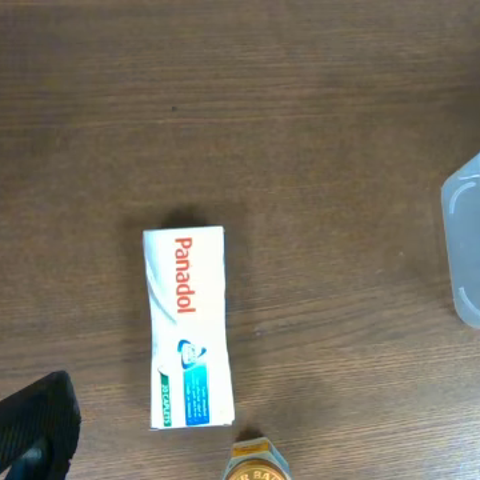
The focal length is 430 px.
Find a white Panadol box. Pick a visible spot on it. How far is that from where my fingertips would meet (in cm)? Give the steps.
Where the fingertips would meet: pixel (286, 394), depth: about 9.5 cm
White Panadol box: pixel (187, 327), depth: about 26.2 cm
Ahead = object depth - fingertip depth = 26.2 - 9.5 = 16.7 cm
Right of the fingertips: about -6.1 cm
Down from the fingertips: about 1.8 cm
Distance = sqrt(ahead^2 + right^2 + down^2) = sqrt(16.7^2 + (-6.1)^2 + 1.8^2) = 17.9 cm
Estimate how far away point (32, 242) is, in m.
0.29
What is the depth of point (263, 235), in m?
0.31
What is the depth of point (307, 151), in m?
0.32
